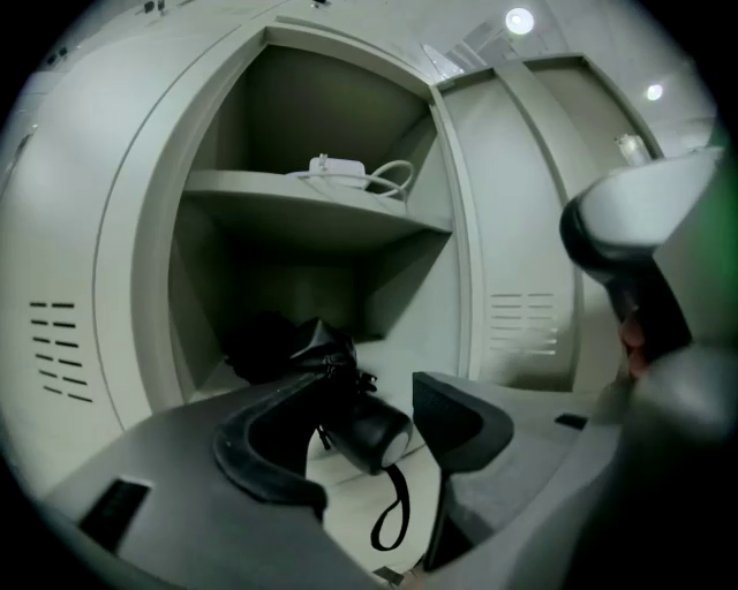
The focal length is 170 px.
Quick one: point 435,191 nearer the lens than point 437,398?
no
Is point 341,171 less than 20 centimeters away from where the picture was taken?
yes
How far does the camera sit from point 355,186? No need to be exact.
approx. 16 centimeters
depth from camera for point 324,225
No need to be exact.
approx. 22 centimeters
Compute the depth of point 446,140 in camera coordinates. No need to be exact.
approx. 17 centimeters
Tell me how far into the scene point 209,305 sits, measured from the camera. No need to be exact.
approx. 19 centimeters
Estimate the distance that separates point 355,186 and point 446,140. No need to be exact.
approx. 15 centimeters
